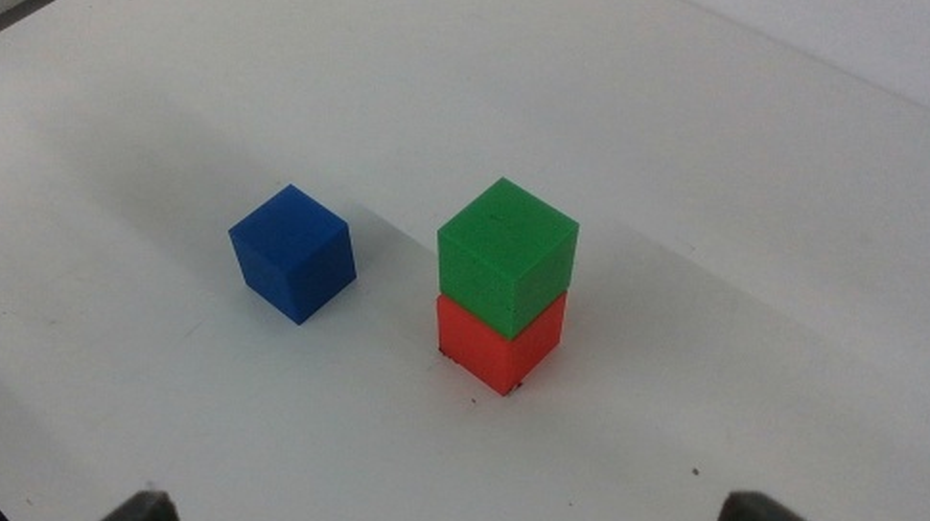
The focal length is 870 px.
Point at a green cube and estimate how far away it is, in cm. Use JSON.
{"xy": [507, 242], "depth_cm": 40.9}
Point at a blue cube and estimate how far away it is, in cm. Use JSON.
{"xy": [290, 240], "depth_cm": 49.0}
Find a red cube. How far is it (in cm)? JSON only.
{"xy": [499, 359], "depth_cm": 45.6}
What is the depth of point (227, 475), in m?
0.47
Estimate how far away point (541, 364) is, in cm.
49.0
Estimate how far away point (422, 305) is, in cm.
51.8
